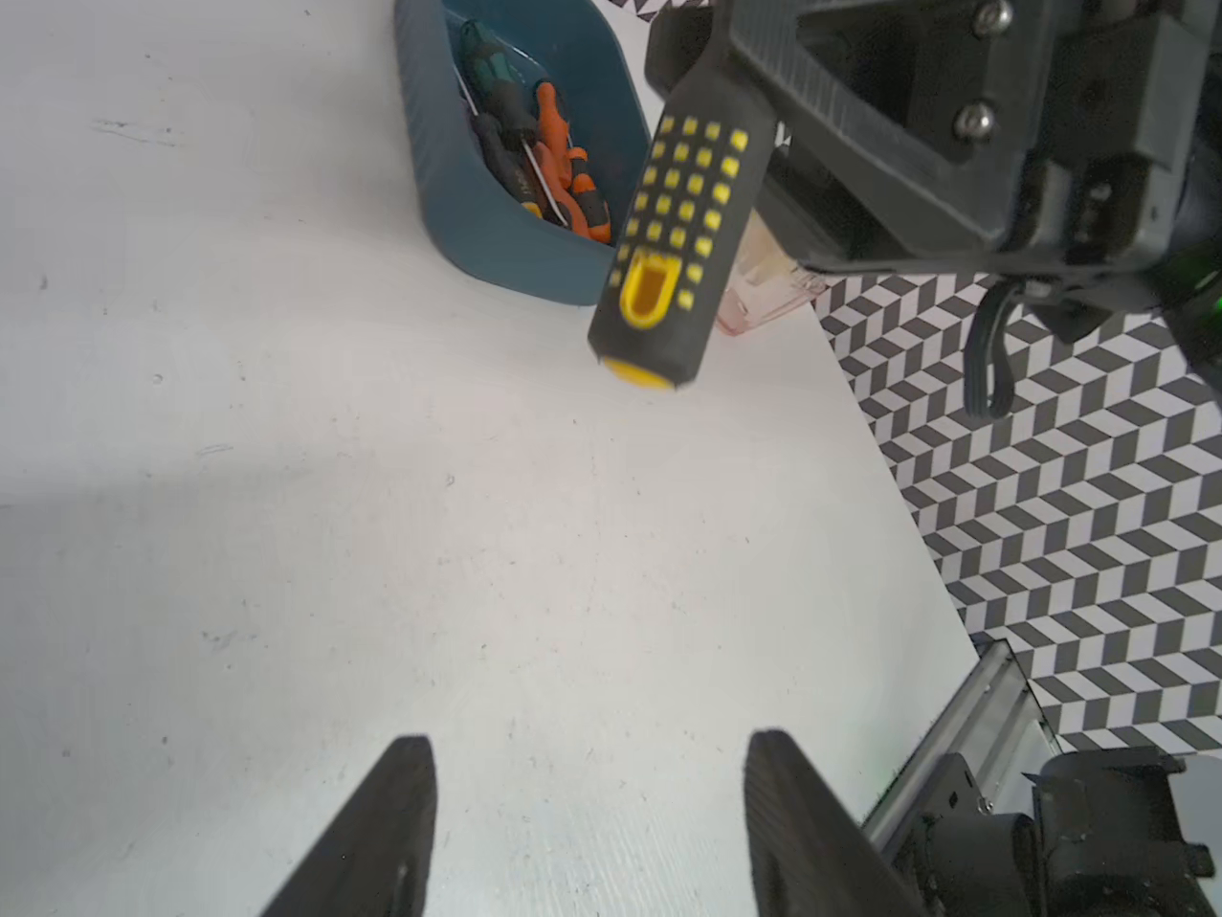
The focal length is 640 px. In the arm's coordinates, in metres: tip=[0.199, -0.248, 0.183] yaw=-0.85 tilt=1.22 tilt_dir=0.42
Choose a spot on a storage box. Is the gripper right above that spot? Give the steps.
Storage box: at (431, 98)
Where the gripper would land: (211, 815)
Gap right in the picture: about 0.005 m
Gap up in the picture: about 0.299 m
Picture right, in the arm's axes = (cos(yaw), sin(yaw)) = (cos(-0.85), sin(-0.85)) = (0.660, -0.751)
Picture up, in the arm's axes = (-sin(yaw), cos(yaw)) = (0.751, 0.660)
Move = gap right * picture right + gap up * picture up = 0.005 * (0.660, -0.751) + 0.299 * (0.751, 0.660) = (0.228, 0.194) m
New position = tip + move = (0.199, -0.248) + (0.228, 0.194) = (0.427, -0.054) m
Distance to move = sqrt(0.228^2 + 0.194^2) = 0.299 m
Lined up (within 0.02 m)? 0.299 >= 0.02, so no
